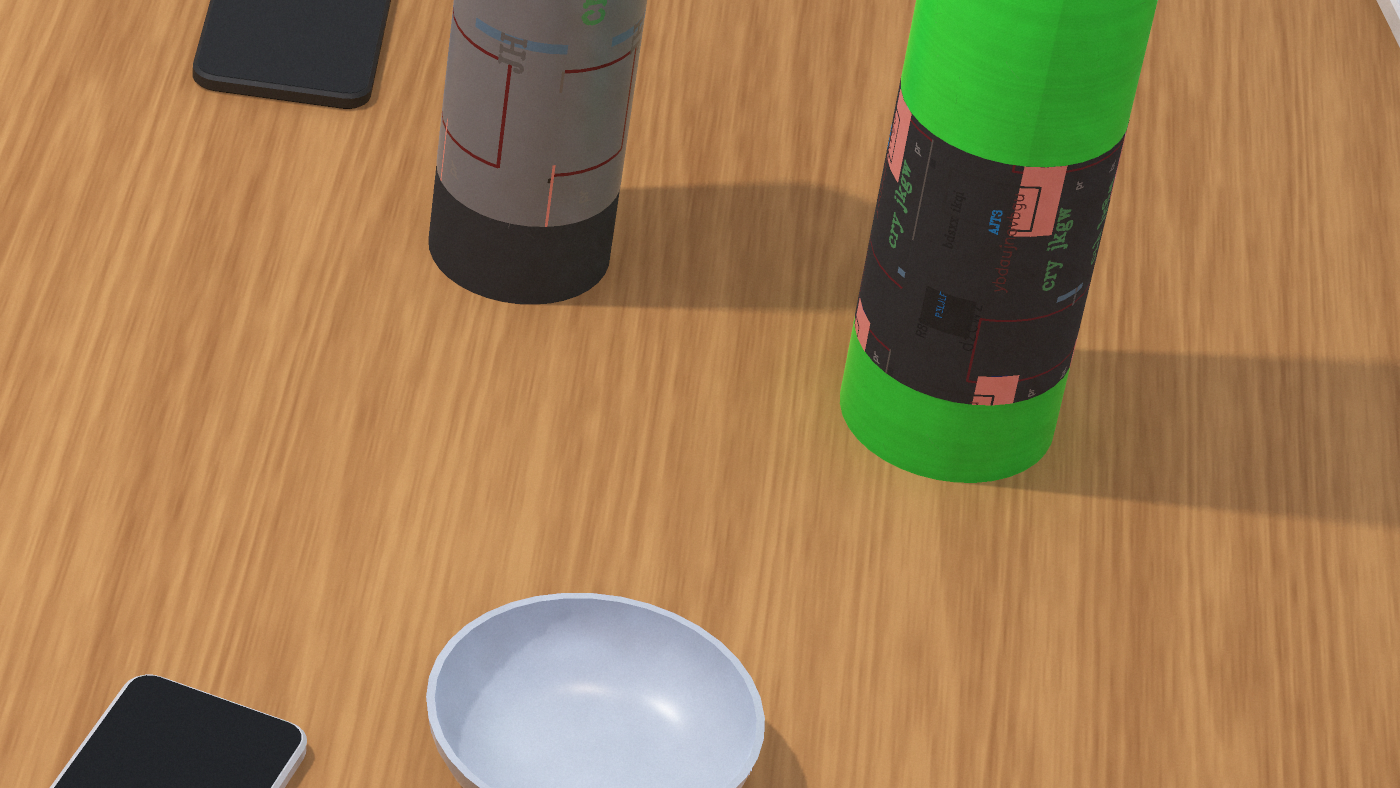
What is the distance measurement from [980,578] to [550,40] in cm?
26.7

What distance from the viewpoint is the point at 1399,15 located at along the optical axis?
1.870 meters

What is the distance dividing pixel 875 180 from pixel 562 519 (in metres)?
0.276

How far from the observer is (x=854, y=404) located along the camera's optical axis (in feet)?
5.222

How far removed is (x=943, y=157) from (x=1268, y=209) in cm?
30.5

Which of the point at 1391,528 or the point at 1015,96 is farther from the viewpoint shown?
the point at 1391,528

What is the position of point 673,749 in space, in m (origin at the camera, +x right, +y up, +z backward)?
(-0.010, -0.128, -1.438)

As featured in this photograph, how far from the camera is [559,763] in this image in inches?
56.13

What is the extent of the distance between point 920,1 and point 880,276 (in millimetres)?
120

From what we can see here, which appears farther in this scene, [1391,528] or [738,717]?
[1391,528]

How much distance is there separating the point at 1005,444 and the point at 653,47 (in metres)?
0.313

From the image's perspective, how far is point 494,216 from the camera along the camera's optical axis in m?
1.610

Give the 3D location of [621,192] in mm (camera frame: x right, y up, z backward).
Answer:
(-33, 86, -1704)

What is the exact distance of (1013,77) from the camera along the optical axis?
1.462 metres

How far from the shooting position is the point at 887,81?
179.5 centimetres

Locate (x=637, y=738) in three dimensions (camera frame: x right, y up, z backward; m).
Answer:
(-0.023, -0.124, -1.441)

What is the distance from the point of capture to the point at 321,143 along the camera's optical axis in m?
1.704

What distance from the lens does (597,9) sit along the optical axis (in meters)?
1.549

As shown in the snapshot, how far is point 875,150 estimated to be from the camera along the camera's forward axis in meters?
1.752

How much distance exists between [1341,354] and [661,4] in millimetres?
357
